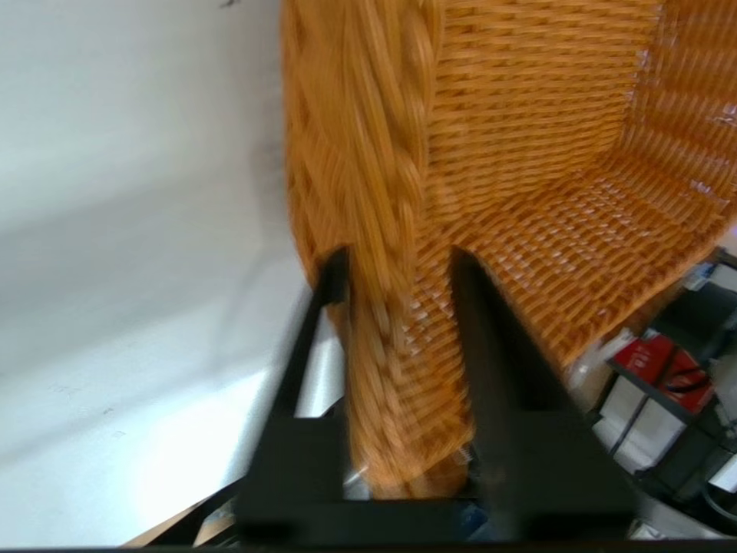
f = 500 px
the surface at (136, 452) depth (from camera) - 22.7 centimeters
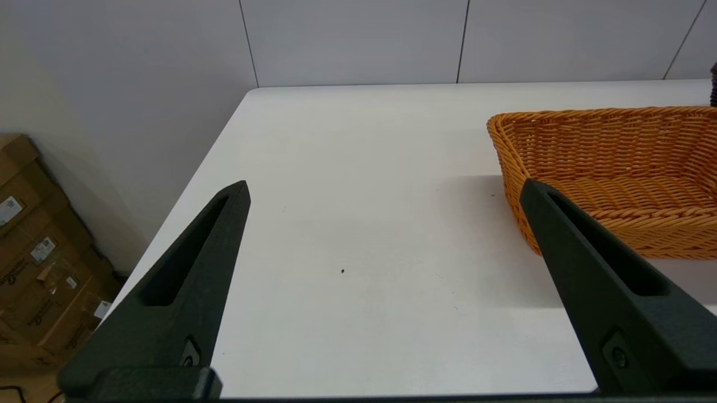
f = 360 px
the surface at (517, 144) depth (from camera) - 42.7 centimeters
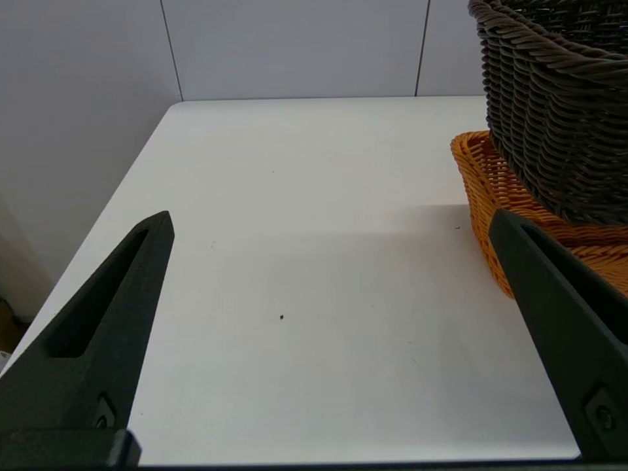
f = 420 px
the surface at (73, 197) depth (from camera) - 82.8 centimeters
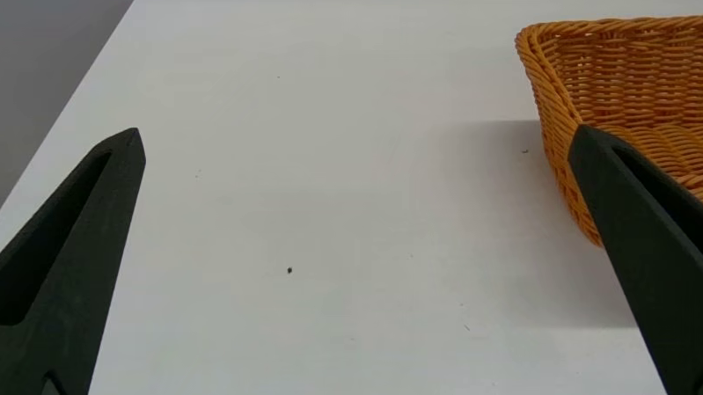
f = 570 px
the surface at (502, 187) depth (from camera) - 42.8 centimeters
